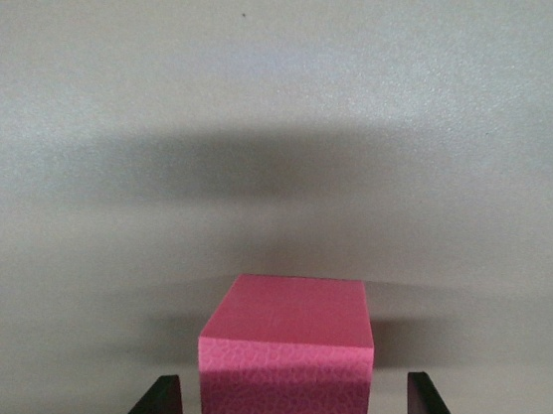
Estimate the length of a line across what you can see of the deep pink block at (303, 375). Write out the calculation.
Actual span ≈ 5.8 cm
Edge pixels: (200, 375), (371, 375)
Apparent span = 371 − 200 = 171 px
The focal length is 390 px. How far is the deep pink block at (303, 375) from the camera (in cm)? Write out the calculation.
Distance from the camera = focal length × actual span / apparent span = 390 × 5.8 / 171 = 13.2 cm
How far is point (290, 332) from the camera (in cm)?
13.4
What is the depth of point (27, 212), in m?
0.180
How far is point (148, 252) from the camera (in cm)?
18.2
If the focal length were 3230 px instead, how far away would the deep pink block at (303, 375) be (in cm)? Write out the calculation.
Distance from the camera = focal length × actual span / apparent span = 3230 × 5.8 / 171 = 109.6 cm
